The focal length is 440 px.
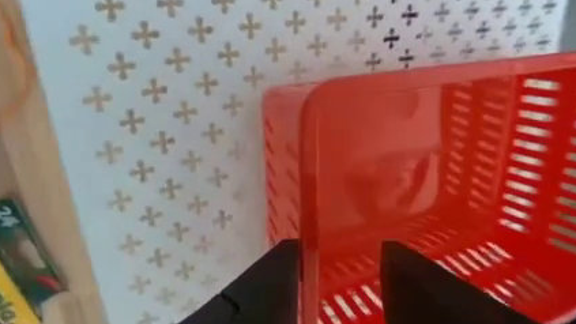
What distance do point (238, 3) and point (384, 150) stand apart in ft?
0.29

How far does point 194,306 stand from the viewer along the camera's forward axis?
0.16 metres

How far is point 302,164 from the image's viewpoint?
100mm

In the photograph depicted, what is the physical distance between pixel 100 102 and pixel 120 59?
1.4 cm

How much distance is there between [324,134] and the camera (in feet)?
0.57

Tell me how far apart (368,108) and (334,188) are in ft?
0.12

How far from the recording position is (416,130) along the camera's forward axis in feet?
0.64

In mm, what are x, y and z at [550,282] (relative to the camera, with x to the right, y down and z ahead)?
(118, 54, 189)

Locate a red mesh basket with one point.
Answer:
(488,206)

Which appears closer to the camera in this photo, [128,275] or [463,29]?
[128,275]

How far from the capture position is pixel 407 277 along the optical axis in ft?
0.27

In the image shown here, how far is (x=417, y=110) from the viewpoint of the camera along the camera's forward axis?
19.1 centimetres

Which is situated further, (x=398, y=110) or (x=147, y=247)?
(x=398, y=110)

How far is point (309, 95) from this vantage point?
0.317 feet

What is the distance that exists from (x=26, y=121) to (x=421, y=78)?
218mm

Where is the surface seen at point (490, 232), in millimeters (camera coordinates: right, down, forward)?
(101, 35, 213)

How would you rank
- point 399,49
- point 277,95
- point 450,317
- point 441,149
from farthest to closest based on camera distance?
point 441,149, point 399,49, point 277,95, point 450,317

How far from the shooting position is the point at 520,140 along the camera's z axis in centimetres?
19.9
